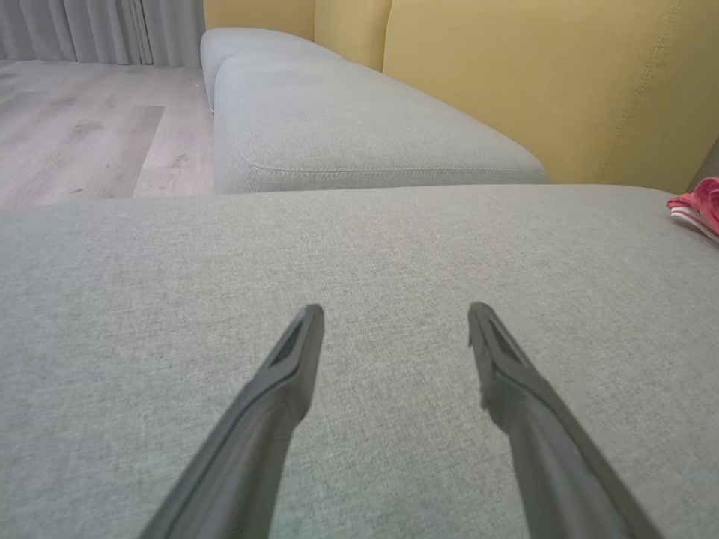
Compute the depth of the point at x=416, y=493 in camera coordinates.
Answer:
~11.9 centimetres.
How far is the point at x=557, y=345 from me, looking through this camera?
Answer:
~17.8 centimetres.
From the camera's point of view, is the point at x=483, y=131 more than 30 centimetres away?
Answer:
Yes.
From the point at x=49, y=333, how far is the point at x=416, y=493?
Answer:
~16.8 centimetres.
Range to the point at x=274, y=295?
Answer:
~19.6 centimetres.
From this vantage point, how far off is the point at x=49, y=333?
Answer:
~16.7 centimetres.
